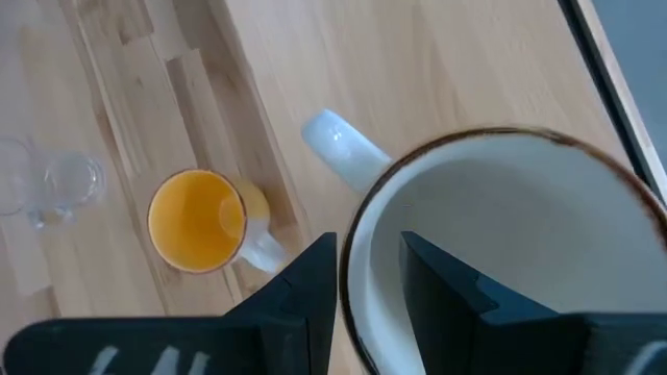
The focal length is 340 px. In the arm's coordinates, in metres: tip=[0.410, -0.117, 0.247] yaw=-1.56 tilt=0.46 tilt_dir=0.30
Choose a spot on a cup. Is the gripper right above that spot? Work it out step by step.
Cup: pixel (210, 214)
Going straight down, the gripper lands at: (371, 244)
Gap right in the image ~ -0.177 m
Gap up in the image ~ 0.009 m
Image right, in the arm's axes = (cos(yaw), sin(yaw)) = (cos(-1.56), sin(-1.56)) = (0.011, -1.000)
Image up, in the arm's axes = (-sin(yaw), cos(yaw)) = (1.000, 0.011)
Move = gap right * image right + gap up * image up = -0.177 * (0.011, -1.000) + 0.009 * (1.000, 0.011) = (0.007, 0.177) m
New position = tip + move = (0.410, -0.117) + (0.007, 0.177) = (0.417, 0.060) m
Distance to move = sqrt(0.007**2 + 0.177**2) = 0.177 m
Lined up (within 0.02 m)? 0.177 >= 0.02, so no
